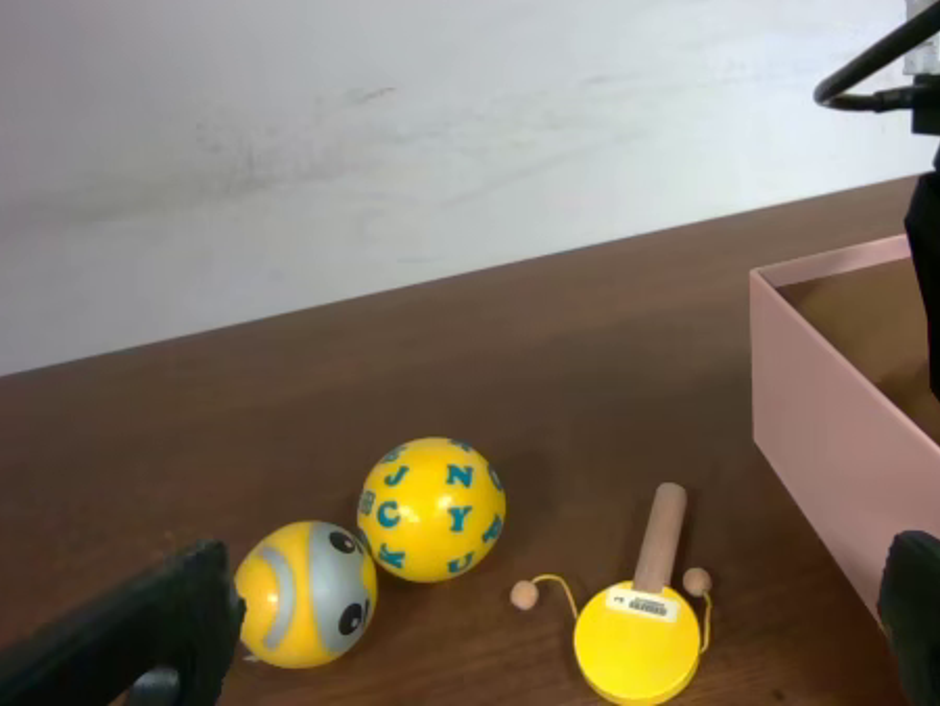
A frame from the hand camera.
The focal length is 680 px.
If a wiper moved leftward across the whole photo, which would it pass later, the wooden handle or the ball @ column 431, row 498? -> the ball
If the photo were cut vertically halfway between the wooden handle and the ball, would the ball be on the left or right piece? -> left
